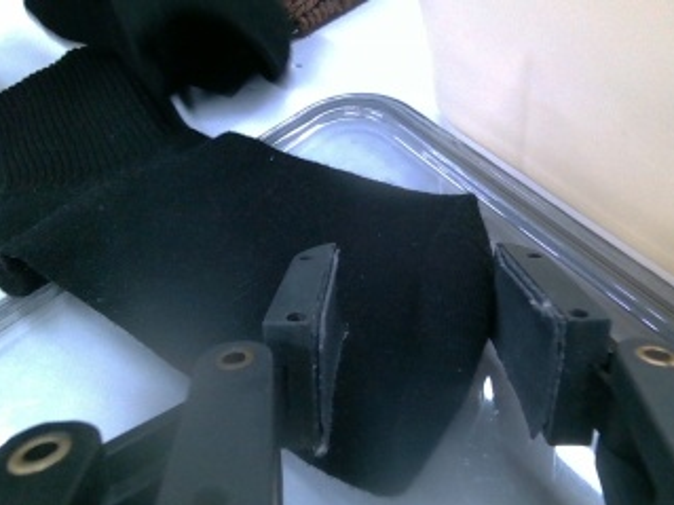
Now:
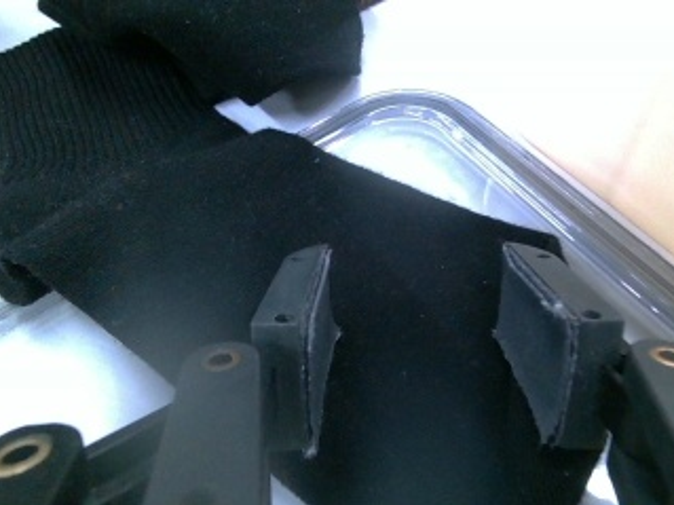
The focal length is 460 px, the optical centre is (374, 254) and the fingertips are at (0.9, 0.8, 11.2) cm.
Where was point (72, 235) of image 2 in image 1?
[61, 231]
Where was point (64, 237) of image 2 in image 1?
[54, 233]
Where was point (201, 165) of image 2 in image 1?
[172, 170]
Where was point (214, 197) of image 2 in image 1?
[184, 196]
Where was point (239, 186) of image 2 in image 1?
[205, 186]
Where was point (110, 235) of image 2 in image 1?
[94, 230]
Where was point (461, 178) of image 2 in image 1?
[399, 164]
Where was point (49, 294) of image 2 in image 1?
[46, 286]
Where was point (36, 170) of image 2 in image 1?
[30, 187]
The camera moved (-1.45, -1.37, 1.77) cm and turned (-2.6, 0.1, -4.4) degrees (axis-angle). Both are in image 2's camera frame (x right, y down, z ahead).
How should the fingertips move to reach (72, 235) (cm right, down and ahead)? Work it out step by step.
Match in image 1: (61, 231)
Lens distortion: small
Without the rotation = (61, 231) rotated by (2.6, -0.1, 4.4) degrees = (62, 186)
Disparity in y = 186 - 235 = -49 px
Pixels from centre = 186 - 254 = -68 px
Depth = (focal length * move down - pixels from centre * move ahead) / disparity = (460 * (-1.37) - (-68) * 1.77) / (-49) = (-630.2 - (-120.36)) / (-49) = -509.84 / (-49) = 10.4 cm
Right of the camera = (x - centre x) * depth / focal length = (72 - 374) * 10.4 / 460 = -6.8 cm
Down from the camera = (y - centre y) * depth / focal length = (235 - 254) * 10.4 / 460 = -0.4 cm
From the fingertips = (right, down, depth) - fingertips = (-6.8, -0.4, 10.4) - (0.9, 0.8, 11.2) = (-7.7, -1.2, -0.8) cm
Between the fingers? no
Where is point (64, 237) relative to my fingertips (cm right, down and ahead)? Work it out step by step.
Match in image 1: (54, 233)
Lens distortion: small
Without the rotation = (54, 233) rotated by (2.6, -0.1, 4.4) degrees = (55, 187)
Disparity in y = 187 - 237 = -50 px
Pixels from centre = 187 - 254 = -67 px
Depth = (focal length * move down - pixels from centre * move ahead) / disparity = (460 * (-1.37) - (-67) * 1.77) / (-50) = (-630.2 - (-118.59)) / (-50) = -511.61 / (-50) = 10.2 cm
Right of the camera = (x - centre x) * depth / focal length = (64 - 374) * 10.2 / 460 = -6.9 cm
Down from the camera = (y - centre y) * depth / focal length = (237 - 254) * 10.2 / 460 = -0.4 cm
From the fingertips = (right, down, depth) - fingertips = (-6.9, -0.4, 10.2) - (0.9, 0.8, 11.2) = (-7.8, -1.2, -1.0) cm
Between the fingers? no
